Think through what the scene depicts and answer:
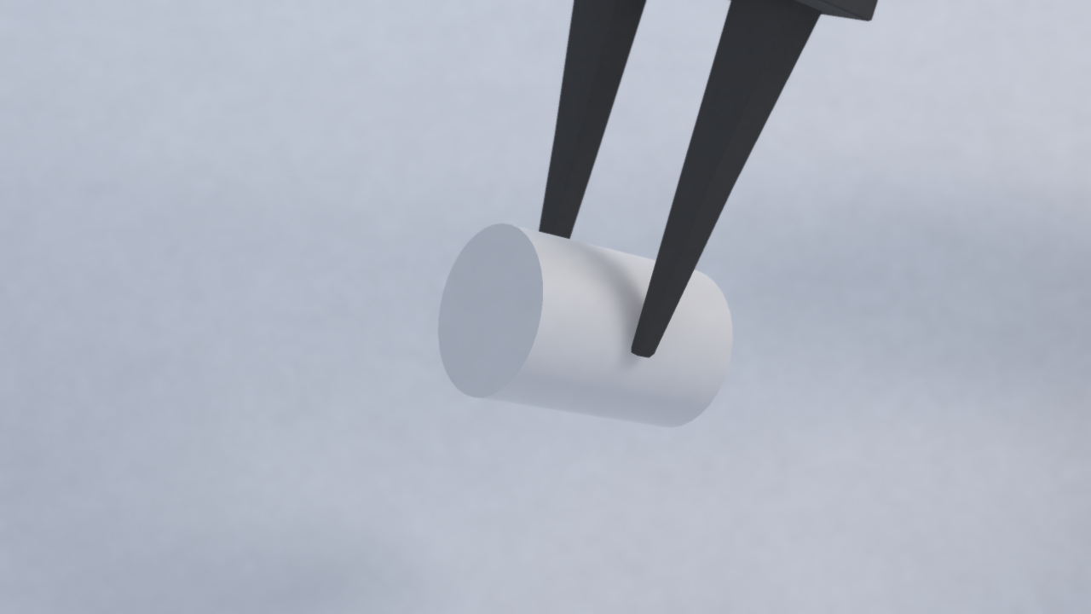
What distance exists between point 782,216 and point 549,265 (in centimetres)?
29.7

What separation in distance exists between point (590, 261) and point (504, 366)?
0.037 m

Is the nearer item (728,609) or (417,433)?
(728,609)

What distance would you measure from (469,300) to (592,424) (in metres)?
0.153

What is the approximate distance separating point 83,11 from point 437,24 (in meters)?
0.203

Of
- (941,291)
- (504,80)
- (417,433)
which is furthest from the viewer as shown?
(504,80)

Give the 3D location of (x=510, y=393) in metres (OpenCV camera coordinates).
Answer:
(-0.009, 0.023, 0.395)

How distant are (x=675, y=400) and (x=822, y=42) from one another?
0.437 m

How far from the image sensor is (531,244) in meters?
0.392

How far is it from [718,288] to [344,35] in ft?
1.451

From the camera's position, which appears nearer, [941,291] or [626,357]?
[626,357]

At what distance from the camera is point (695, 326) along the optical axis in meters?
0.417

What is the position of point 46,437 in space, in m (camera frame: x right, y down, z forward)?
(-0.183, 0.048, 0.547)

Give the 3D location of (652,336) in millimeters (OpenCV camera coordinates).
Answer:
(29, 8, 399)

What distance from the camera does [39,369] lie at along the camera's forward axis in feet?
1.902

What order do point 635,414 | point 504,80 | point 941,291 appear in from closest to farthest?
point 635,414 → point 941,291 → point 504,80

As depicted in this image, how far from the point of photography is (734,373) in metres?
0.575

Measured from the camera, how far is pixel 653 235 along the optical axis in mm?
654

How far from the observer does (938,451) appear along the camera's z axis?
53.7 centimetres

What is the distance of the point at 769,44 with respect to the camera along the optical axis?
37.6 centimetres

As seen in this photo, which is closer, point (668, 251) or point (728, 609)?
point (668, 251)

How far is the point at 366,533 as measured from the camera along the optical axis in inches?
19.91

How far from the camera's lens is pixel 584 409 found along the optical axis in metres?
0.413
